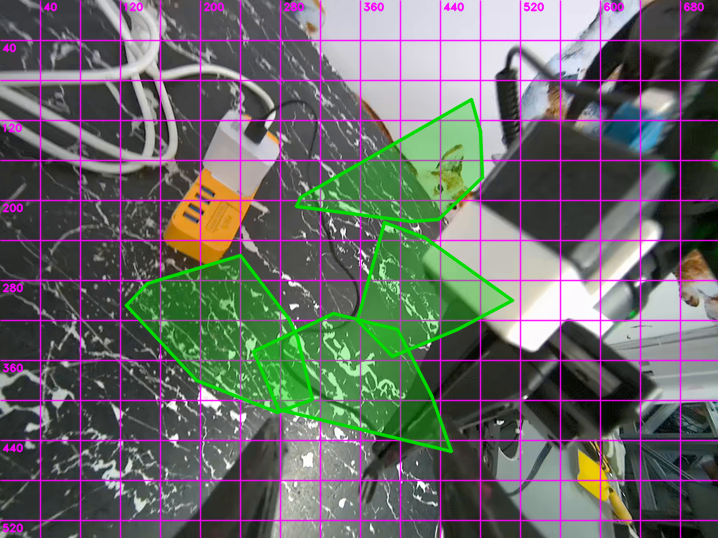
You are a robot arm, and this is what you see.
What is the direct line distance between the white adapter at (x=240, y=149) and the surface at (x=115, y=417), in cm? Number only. 20.3
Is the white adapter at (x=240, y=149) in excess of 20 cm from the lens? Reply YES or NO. YES
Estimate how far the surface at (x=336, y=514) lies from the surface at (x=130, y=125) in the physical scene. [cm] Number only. 38.1
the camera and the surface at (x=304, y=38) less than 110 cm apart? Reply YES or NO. YES
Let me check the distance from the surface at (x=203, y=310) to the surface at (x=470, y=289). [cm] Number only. 25.2
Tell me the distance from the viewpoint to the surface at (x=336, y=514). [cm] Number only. 27.8
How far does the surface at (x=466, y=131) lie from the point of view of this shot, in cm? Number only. 56.7
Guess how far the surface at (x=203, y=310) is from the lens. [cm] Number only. 26.3
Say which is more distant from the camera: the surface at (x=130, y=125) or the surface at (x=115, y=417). surface at (x=130, y=125)
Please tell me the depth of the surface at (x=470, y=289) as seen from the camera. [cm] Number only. 7.0
